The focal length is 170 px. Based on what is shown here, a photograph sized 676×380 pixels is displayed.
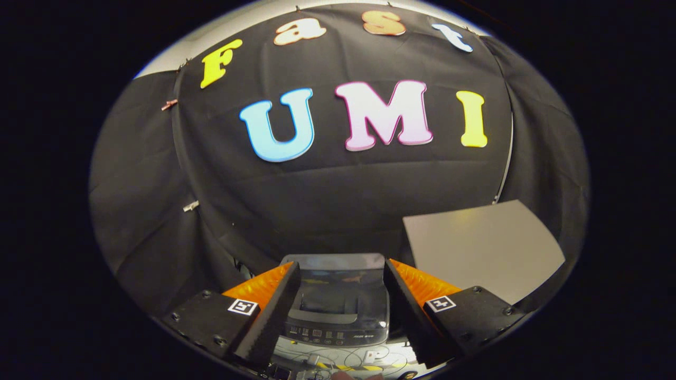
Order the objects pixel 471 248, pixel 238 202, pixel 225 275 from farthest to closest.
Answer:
pixel 225 275
pixel 238 202
pixel 471 248

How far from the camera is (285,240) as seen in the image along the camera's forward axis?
36.29 inches

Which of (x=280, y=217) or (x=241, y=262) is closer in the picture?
(x=280, y=217)

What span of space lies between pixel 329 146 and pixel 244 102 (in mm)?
461

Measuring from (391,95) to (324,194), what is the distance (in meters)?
0.550

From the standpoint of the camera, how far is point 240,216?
0.853 meters

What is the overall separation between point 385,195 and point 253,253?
95.6 cm

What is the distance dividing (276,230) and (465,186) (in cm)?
101.1

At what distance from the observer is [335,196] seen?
2.484ft

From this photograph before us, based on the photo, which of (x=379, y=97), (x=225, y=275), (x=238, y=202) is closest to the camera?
(x=379, y=97)

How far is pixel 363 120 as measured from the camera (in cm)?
59.3

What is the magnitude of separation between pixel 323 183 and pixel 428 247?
0.537 m

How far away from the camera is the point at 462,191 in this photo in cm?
69.9

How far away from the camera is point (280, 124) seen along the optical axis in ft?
2.007

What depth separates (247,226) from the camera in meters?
0.886

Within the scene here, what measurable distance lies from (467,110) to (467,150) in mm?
215

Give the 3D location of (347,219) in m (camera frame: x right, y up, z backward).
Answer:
(0.023, -0.122, -0.817)

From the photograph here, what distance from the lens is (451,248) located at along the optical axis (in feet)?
0.876

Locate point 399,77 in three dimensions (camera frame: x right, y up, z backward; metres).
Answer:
(0.221, 0.530, -0.485)

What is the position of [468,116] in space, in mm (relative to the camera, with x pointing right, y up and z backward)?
(542, 396, -518)

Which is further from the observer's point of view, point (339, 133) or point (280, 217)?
point (280, 217)

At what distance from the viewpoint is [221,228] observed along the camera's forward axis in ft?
2.852

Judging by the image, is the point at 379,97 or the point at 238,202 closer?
the point at 379,97
